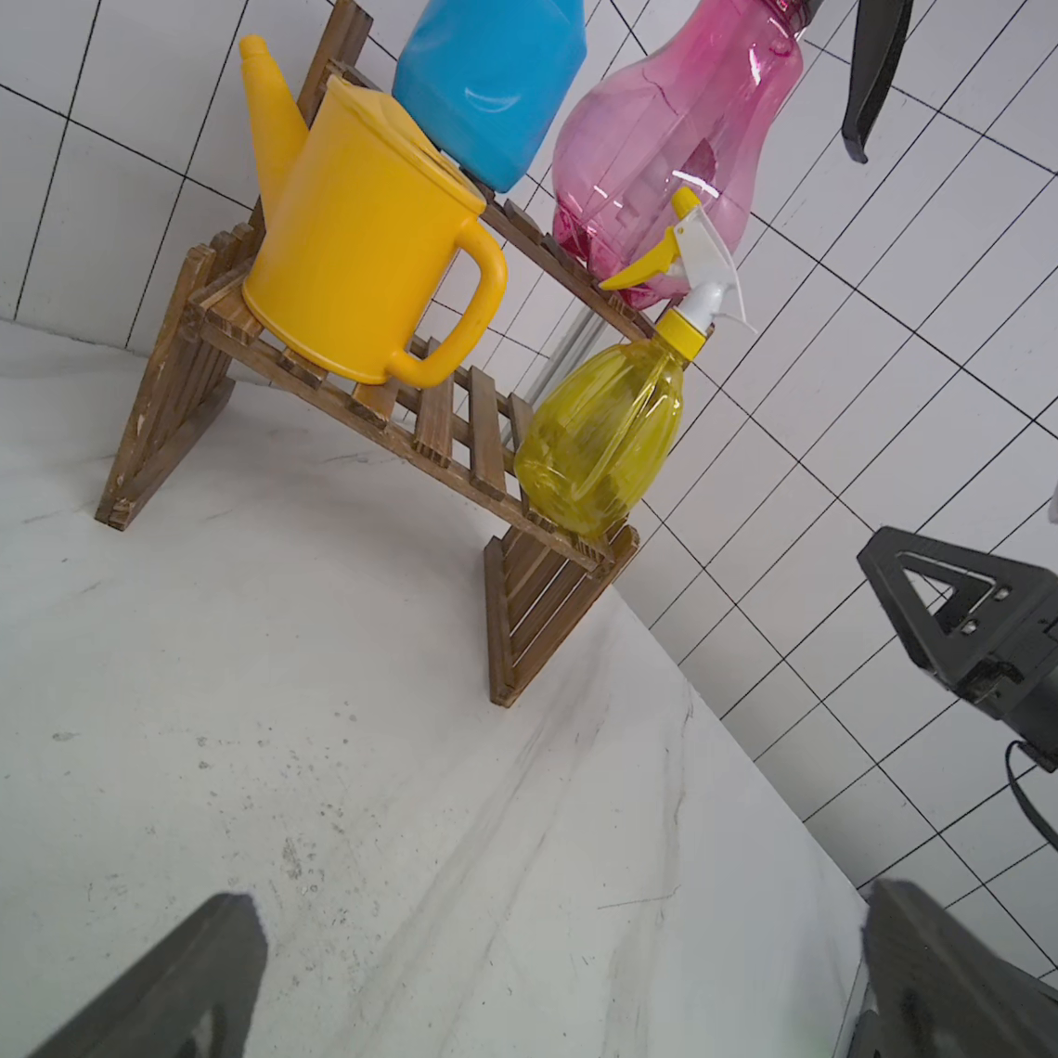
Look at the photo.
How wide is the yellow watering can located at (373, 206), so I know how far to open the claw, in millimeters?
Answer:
116 mm.
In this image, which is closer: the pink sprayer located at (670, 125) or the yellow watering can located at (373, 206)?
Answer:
The yellow watering can.
